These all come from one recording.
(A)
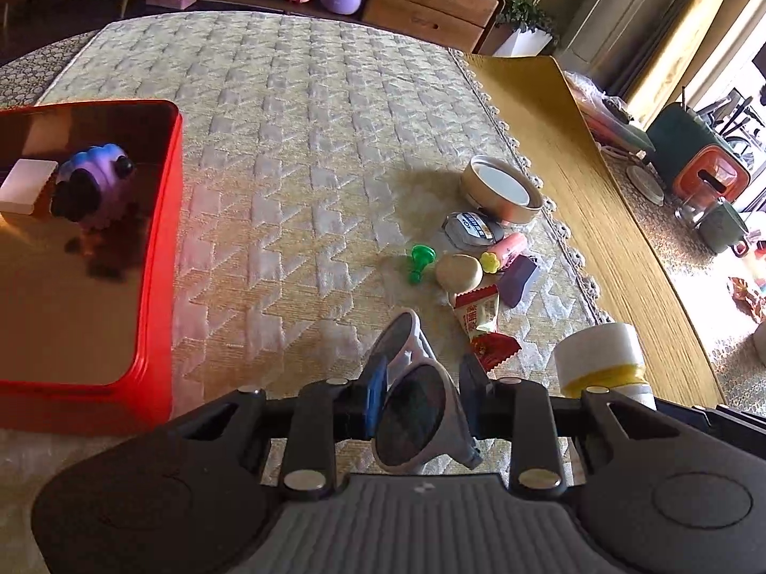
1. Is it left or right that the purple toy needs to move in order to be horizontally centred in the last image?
right
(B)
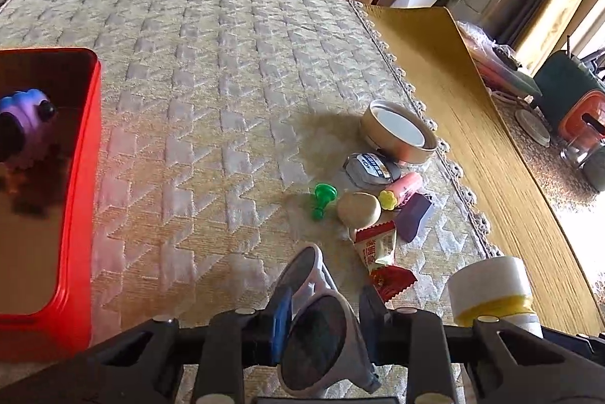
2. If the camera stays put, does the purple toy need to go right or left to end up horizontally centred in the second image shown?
right
